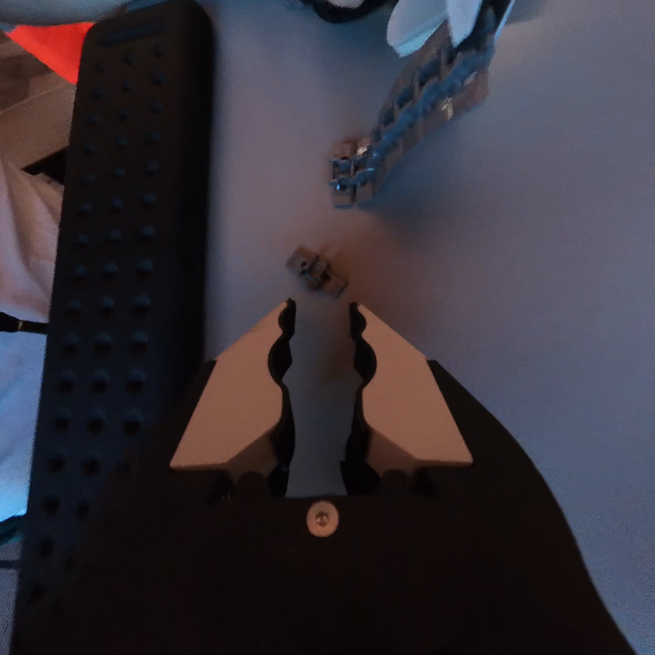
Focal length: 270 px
Comparing the spot at pixel (151,360) with the brick strip located at (400,134), the nearer to the camera is the brick strip located at (400,134).
The offset in depth of the black studded plate located at (117,248) relative to the table located at (496,319) is 22 millimetres.
The depth of the spot at pixel (603,105) is 148 millimetres.
The estimated distance from the black studded plate located at (117,248) to the spot at pixel (331,310) is 135 millimetres.
In camera coordinates, the spot at pixel (651,297) has a depth of 132 millimetres.
